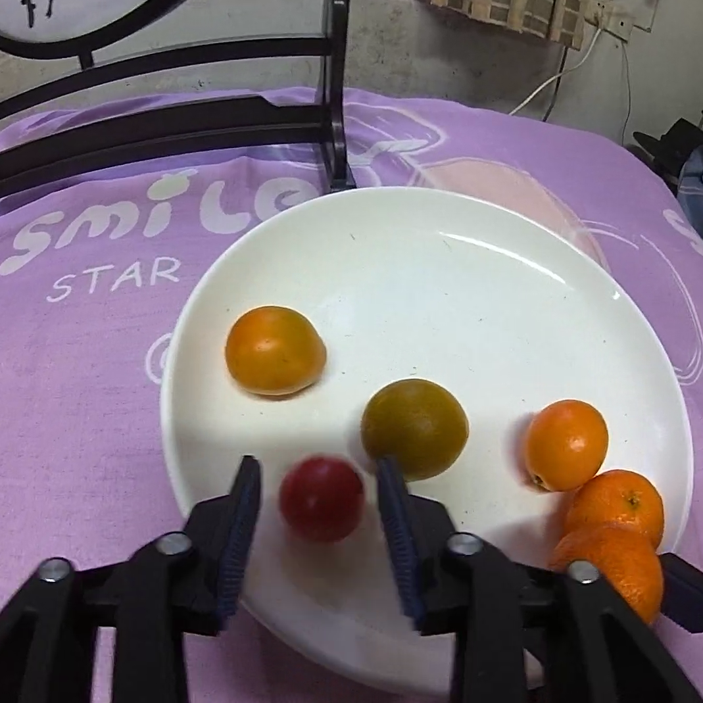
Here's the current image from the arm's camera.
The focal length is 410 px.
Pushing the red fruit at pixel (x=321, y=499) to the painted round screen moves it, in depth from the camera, farther
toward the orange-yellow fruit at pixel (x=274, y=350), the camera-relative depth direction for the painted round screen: closer
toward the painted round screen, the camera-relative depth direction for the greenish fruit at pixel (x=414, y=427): farther
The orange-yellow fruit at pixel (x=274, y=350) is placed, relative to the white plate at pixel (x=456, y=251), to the left in this shot.
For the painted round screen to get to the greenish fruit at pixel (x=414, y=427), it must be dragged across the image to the right.
